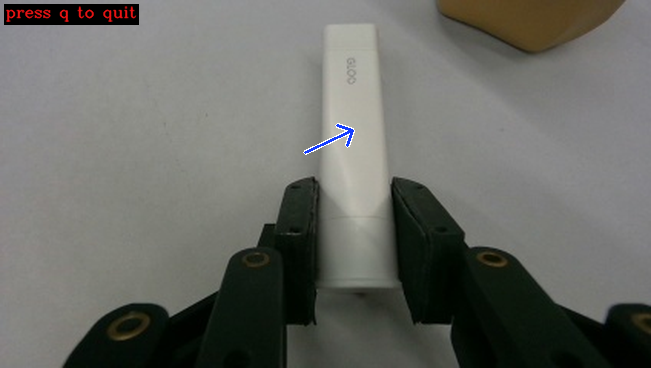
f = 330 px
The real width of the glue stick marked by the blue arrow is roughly 0.7 inches.
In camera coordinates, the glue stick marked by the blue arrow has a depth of 3.4 inches.
